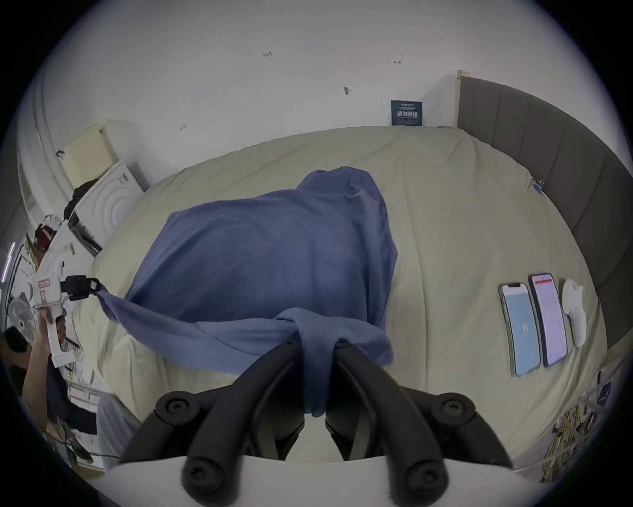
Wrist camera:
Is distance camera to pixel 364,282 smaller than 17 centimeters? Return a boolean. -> false
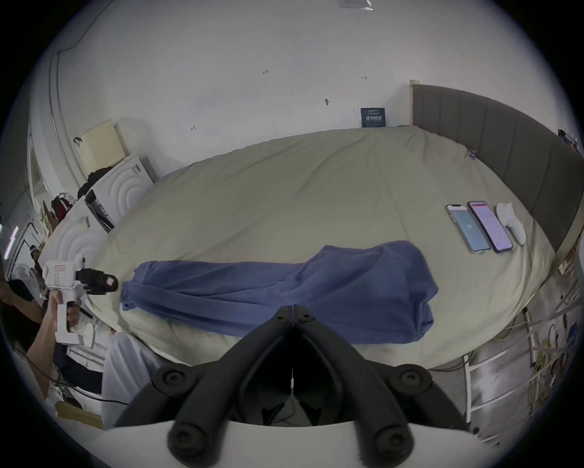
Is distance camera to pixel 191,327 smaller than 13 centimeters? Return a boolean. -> false
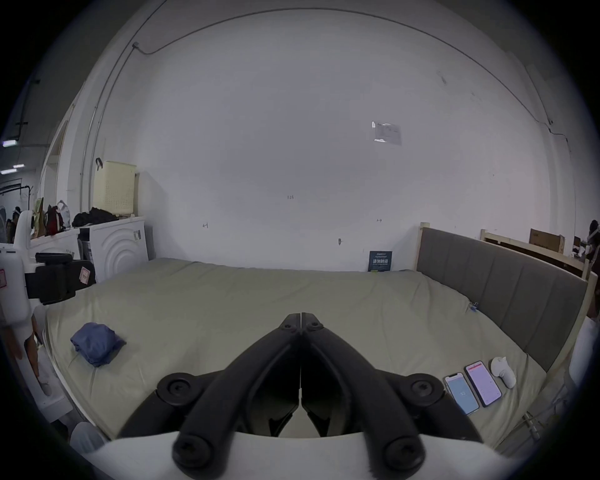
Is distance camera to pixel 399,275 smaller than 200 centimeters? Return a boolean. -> true
